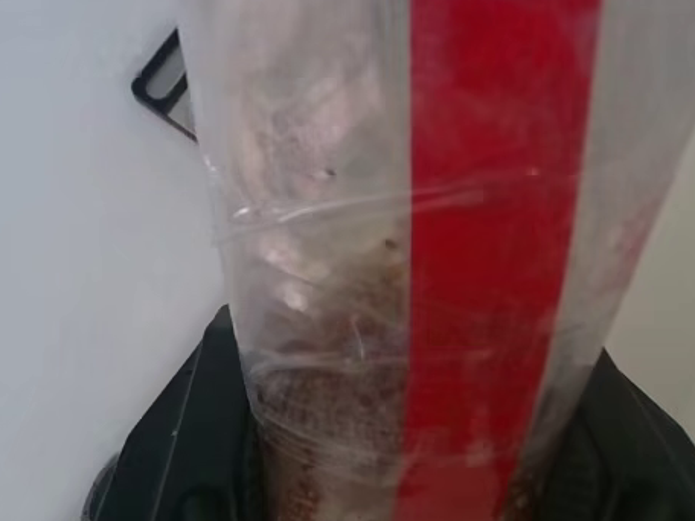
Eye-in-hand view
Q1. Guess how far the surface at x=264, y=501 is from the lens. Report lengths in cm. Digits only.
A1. 6.8

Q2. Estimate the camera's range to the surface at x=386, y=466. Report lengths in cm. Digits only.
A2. 6.1

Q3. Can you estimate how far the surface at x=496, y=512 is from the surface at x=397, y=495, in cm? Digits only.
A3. 1.2

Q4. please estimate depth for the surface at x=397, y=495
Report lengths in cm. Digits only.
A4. 6.3

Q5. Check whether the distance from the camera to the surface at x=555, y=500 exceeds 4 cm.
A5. Yep

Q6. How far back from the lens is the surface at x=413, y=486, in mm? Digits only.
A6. 62

